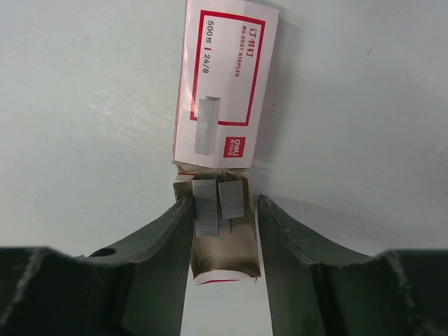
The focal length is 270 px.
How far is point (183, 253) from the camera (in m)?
0.114
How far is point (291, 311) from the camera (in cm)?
7.4
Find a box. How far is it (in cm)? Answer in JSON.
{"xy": [229, 35], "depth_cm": 10.7}
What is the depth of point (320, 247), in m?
0.077
